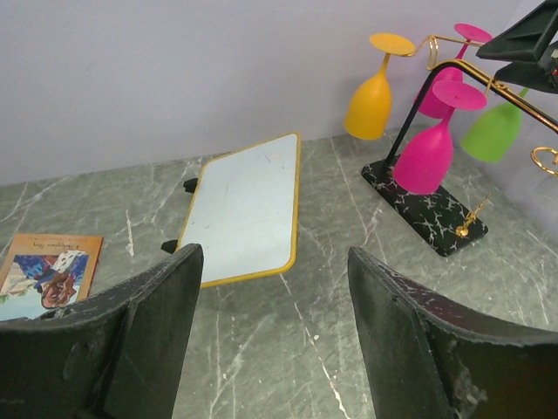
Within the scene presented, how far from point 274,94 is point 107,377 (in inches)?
27.42

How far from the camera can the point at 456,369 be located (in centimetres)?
6.0

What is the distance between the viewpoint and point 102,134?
628 millimetres

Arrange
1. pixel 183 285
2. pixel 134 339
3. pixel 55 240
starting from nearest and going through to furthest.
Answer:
pixel 134 339 → pixel 183 285 → pixel 55 240

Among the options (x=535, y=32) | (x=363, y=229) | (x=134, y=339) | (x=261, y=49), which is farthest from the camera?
(x=363, y=229)

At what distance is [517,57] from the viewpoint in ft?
1.312

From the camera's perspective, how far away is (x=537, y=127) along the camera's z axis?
75.3cm

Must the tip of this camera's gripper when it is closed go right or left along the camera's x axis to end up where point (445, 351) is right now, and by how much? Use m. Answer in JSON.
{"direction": "right", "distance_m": 0.031}

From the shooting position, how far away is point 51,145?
0.605 m

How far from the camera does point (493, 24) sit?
765 mm

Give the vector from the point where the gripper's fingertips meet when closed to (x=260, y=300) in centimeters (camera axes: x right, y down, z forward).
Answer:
(-3.0, 12.2, 39.1)

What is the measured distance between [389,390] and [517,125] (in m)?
0.695

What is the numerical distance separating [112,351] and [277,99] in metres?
0.701

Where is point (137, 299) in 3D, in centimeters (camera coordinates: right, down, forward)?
(-3.6, 2.3, 8.8)

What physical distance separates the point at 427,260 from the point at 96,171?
0.668 m

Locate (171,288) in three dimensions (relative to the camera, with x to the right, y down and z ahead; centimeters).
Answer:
(-3.4, 2.4, 10.8)

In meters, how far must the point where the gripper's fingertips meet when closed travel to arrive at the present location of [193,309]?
0.043

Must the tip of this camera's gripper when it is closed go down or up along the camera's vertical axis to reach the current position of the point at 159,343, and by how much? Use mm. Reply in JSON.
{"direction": "down", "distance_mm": 18}

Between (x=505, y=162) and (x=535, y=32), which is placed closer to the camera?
(x=535, y=32)

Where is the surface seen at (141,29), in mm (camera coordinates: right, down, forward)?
(-212, -283, 524)

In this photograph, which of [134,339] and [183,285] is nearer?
[134,339]

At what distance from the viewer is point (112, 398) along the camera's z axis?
69 mm

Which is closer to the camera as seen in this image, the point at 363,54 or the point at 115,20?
the point at 115,20

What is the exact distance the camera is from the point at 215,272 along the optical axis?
477 mm

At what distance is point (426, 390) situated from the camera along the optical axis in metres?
0.069

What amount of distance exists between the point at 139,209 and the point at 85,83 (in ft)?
0.744

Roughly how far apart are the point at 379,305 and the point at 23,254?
60.1cm
